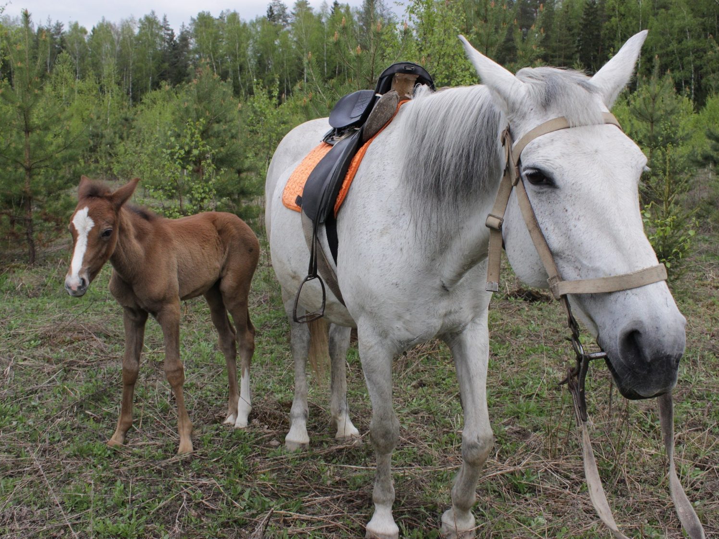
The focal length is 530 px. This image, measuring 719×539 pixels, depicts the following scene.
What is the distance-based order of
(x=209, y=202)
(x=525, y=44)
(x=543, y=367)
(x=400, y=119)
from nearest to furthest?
(x=400, y=119)
(x=543, y=367)
(x=209, y=202)
(x=525, y=44)

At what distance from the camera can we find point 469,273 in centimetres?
217

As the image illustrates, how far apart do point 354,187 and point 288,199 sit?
809mm

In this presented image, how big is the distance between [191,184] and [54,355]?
3.17m

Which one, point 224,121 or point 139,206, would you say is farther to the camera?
point 224,121

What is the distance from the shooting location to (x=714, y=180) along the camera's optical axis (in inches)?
399

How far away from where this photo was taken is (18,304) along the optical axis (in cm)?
635

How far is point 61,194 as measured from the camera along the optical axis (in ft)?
28.3

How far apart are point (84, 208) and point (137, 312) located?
0.82 meters

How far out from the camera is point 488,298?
7.65ft

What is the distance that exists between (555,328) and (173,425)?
12.1 ft

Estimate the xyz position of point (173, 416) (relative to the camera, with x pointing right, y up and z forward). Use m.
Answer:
(-1.36, -1.08, 3.88)

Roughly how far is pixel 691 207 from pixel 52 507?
1223 centimetres

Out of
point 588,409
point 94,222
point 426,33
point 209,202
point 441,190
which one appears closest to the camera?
point 441,190

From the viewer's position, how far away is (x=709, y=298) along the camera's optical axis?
6.27 m

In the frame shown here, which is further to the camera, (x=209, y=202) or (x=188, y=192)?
(x=209, y=202)

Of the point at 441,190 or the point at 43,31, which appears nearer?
the point at 441,190

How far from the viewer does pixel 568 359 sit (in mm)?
4611

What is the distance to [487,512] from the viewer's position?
270 cm

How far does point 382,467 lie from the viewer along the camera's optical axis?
258 cm

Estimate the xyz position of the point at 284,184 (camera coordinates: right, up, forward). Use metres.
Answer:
(-0.49, 0.56, 3.48)

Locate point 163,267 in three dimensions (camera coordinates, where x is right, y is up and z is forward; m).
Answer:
(-1.30, 0.01, 3.51)

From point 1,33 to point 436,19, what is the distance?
7.17 meters
